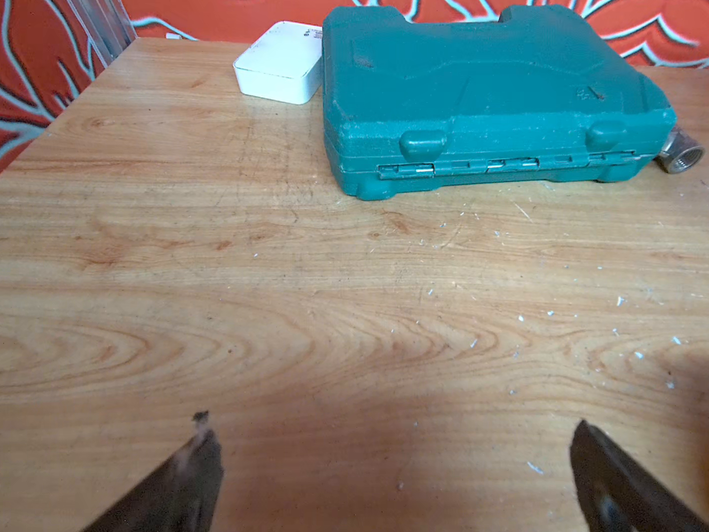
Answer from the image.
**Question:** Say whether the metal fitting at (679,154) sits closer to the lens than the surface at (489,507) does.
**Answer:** no

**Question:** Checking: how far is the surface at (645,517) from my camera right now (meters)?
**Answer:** ~0.060 meters

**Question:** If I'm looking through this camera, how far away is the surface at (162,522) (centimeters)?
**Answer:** ~8.1 centimeters

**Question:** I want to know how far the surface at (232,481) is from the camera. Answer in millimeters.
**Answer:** ~150 millimeters

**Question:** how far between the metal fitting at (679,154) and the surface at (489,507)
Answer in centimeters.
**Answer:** ~27.7 centimeters

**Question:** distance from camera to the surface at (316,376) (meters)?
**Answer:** ~0.172 meters

